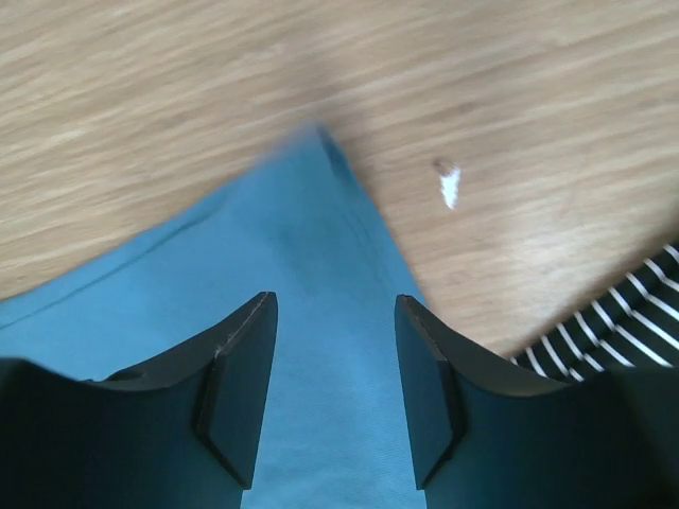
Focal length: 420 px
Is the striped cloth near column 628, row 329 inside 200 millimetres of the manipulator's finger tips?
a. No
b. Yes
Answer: b
